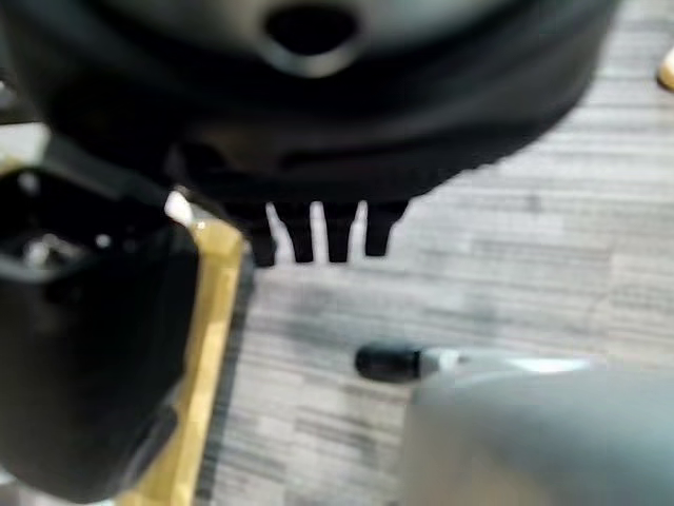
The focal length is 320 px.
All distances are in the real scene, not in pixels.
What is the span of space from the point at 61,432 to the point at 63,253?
47 mm

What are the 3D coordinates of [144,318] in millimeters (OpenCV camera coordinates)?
(-50, 15, 83)

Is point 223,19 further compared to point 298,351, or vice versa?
point 298,351

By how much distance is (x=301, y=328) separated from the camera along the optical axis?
584 millimetres

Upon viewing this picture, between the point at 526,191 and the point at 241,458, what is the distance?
67.7 cm

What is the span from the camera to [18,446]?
0.075 m

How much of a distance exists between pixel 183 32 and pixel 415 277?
0.532 m

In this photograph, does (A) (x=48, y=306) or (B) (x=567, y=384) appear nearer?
(A) (x=48, y=306)

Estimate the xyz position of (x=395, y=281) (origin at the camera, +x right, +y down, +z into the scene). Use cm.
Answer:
(10.4, 3.5, 55.3)

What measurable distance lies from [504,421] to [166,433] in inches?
5.18

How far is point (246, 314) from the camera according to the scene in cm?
62.1

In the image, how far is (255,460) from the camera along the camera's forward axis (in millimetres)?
560

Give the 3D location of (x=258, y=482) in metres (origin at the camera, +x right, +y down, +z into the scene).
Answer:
(-0.137, 0.388, 0.551)

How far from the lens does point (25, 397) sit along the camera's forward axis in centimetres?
6.7

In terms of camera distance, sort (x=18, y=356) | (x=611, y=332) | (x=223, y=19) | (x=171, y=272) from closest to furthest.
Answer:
(x=223, y=19) < (x=18, y=356) < (x=171, y=272) < (x=611, y=332)

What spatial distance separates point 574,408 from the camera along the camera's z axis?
11.0 centimetres

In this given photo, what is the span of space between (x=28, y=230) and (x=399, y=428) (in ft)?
1.797

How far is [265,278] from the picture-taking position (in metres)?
0.625

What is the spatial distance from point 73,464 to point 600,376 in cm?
18.4

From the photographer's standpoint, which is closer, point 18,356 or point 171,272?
point 18,356

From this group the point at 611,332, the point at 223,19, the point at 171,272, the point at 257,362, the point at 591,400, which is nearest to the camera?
the point at 223,19

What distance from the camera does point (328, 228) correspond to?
0.380 ft

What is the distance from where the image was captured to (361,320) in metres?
0.556
